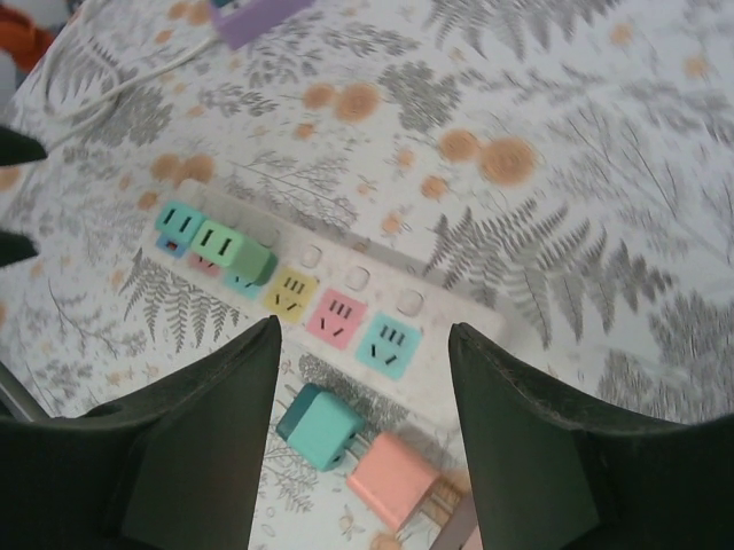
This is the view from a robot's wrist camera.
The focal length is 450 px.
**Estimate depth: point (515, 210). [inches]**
12.7 in

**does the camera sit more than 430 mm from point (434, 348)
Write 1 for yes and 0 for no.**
0

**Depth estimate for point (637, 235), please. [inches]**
11.4 in

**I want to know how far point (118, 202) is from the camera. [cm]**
46.1 cm

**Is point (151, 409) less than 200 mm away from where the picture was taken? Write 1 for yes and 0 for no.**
1

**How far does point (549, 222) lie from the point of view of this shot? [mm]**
311 mm

